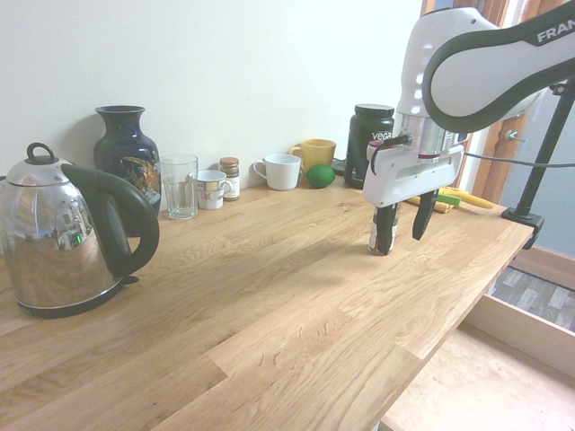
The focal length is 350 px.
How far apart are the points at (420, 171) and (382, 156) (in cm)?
8.6
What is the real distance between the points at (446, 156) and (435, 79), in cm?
22.5
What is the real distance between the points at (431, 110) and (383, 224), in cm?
22.0
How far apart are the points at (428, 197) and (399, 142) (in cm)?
14.3
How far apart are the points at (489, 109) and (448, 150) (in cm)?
19.4
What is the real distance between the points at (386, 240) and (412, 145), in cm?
15.9
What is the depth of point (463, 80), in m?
0.350
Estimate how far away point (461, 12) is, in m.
0.429
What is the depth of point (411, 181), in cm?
53.2
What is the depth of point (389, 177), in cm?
49.9
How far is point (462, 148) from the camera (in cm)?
56.4
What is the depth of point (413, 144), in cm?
50.2
